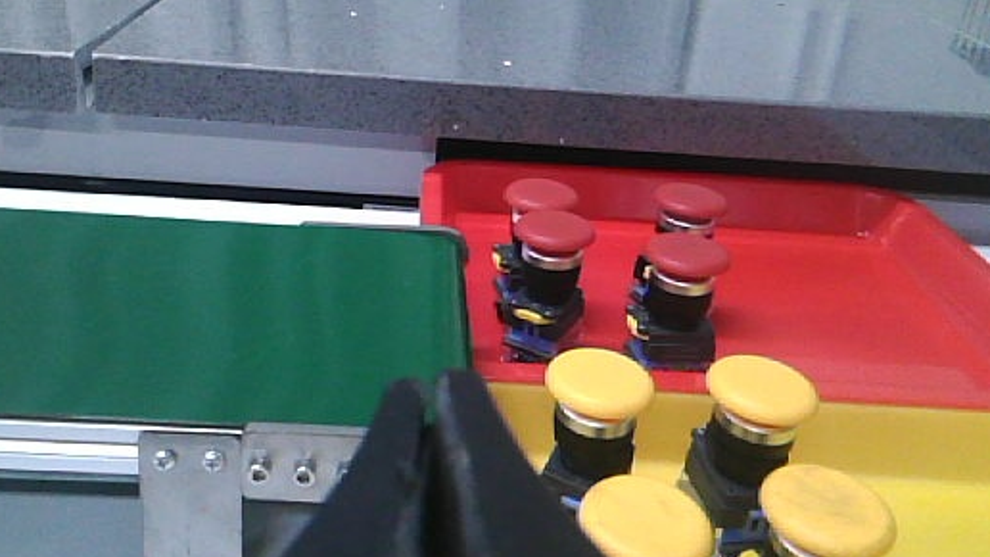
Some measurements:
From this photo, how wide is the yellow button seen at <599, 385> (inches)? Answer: 1.5 in
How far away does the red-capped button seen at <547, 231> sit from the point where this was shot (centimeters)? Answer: 43.9 cm
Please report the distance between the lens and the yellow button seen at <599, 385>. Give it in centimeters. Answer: 32.8 cm
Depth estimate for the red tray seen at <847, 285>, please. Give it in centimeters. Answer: 56.9 cm
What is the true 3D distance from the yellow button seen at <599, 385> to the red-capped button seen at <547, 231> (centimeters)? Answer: 12.2 cm
